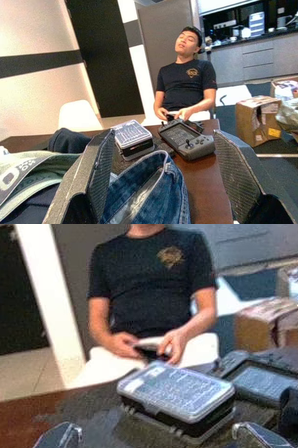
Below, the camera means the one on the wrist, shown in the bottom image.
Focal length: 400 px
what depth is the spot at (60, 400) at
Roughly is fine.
About 70 centimetres.
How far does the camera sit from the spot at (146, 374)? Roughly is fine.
Roughly 60 centimetres from the viewpoint.
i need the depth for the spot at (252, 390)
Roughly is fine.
It's about 58 centimetres away.
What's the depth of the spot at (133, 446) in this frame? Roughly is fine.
52 centimetres, roughly.
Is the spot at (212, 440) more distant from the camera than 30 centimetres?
Yes
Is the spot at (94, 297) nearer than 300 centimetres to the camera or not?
Yes
